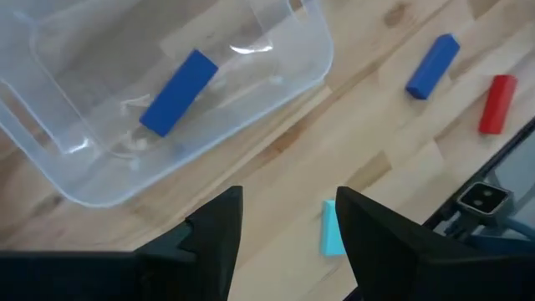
tool tip to the teal block at (333, 249), in tool frame
Give it in cm. Just the number. Positive means right and up and forward.
=> 6.5, -16.3, 16.8
Where's the red block at (504, 83) relative to the claw, left or right?
=> right
Looking down the gripper's axis, how far ahead of the tips is the red block at (504, 83) (cm)? Just the number.
=> 26.5
